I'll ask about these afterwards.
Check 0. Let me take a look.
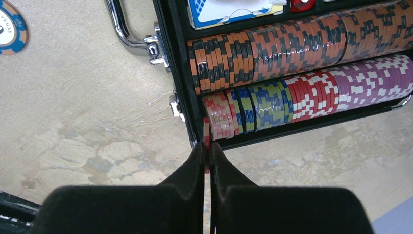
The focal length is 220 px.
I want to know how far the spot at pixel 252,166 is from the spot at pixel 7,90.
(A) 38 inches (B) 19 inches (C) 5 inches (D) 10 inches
D
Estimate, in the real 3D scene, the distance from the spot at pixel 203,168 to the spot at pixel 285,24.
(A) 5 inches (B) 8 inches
A
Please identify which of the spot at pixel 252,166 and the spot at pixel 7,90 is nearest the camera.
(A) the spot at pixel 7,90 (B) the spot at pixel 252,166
A
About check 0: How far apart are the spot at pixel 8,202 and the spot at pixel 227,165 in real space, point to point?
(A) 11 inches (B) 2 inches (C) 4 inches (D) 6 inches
A
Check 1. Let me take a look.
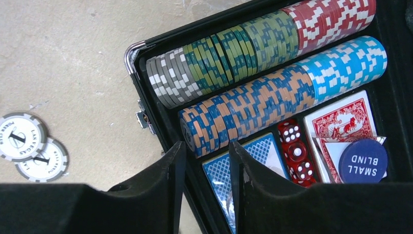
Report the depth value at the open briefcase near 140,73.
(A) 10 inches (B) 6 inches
B
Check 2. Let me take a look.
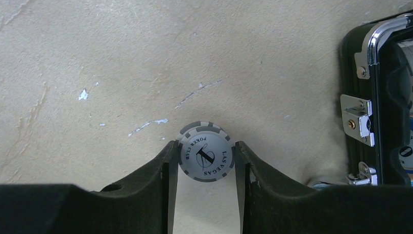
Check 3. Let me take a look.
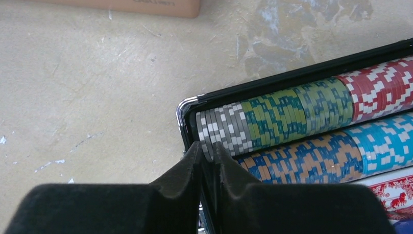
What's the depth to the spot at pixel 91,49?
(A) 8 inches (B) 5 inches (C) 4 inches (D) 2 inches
A
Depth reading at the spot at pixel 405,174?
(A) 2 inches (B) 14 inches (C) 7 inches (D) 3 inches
C
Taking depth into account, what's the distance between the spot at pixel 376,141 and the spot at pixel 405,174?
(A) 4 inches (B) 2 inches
B
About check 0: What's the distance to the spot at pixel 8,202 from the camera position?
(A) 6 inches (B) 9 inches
B
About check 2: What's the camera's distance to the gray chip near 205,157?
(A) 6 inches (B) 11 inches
A
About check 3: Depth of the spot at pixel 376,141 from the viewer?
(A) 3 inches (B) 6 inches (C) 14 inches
B
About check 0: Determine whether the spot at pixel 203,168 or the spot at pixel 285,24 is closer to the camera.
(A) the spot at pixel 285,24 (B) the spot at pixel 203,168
B
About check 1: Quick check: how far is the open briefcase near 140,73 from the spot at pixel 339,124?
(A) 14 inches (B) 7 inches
B
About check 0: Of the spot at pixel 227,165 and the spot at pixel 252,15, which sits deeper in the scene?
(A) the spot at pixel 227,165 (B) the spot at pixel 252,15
B
